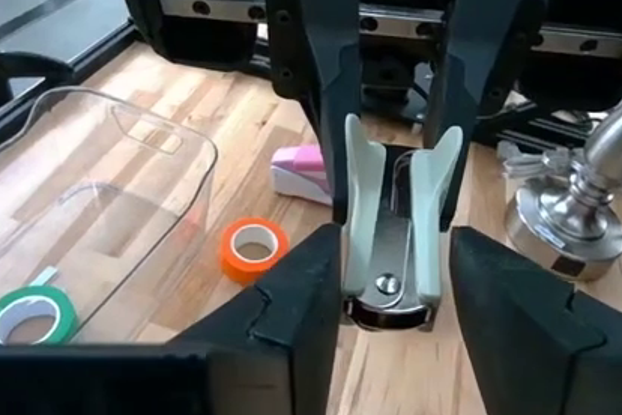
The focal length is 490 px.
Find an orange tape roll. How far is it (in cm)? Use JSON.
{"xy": [254, 244], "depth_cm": 45.3}
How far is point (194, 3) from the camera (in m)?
0.17
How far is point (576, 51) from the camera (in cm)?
17.8
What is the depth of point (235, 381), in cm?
3.8
